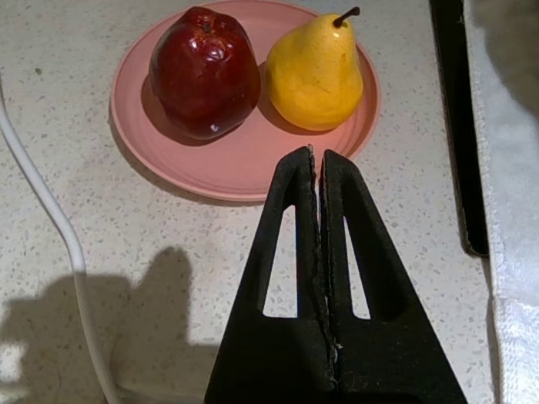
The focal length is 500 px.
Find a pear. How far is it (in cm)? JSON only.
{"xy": [313, 68], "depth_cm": 32.1}
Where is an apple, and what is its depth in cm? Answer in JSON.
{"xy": [204, 74], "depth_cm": 30.8}
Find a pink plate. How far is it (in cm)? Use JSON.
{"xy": [221, 168], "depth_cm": 34.0}
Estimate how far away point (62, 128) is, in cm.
35.7
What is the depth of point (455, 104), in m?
0.383
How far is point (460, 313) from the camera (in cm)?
29.6
